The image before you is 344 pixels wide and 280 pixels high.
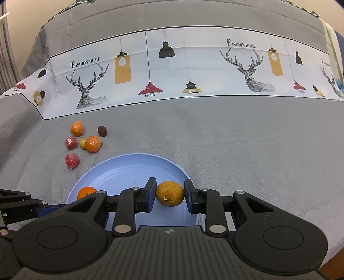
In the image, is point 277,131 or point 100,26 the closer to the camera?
point 277,131

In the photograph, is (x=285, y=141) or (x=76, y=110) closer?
(x=285, y=141)

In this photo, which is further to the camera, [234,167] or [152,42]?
[152,42]

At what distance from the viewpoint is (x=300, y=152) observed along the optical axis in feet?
0.858

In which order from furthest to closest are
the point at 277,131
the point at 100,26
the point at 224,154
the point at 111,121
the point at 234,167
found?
the point at 100,26, the point at 111,121, the point at 277,131, the point at 224,154, the point at 234,167

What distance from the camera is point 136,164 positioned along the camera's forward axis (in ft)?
0.893

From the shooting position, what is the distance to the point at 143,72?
1.743ft

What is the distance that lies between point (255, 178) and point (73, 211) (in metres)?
0.259

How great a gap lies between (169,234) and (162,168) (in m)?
0.207

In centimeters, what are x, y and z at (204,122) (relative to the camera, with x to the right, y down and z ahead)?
(7.8, -5.0, 36.9)

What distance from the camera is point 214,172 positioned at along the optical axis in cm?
25.8

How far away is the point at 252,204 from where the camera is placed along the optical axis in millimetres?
81

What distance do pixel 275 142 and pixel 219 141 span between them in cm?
13.0

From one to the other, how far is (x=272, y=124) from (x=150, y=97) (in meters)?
0.365

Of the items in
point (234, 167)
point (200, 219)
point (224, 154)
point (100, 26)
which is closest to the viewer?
point (200, 219)

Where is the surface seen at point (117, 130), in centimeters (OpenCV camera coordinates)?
(-13.2, -3.2, 38.0)

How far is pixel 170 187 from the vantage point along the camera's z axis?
0.429ft

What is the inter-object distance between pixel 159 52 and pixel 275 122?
44.7 centimetres

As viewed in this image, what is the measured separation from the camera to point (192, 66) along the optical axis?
1.715 feet

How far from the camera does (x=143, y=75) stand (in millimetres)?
532

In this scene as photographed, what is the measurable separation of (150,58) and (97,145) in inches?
14.86

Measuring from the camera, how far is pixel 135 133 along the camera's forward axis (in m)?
0.361

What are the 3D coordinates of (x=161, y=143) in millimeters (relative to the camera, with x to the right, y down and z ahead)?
(-20, 0, 326)
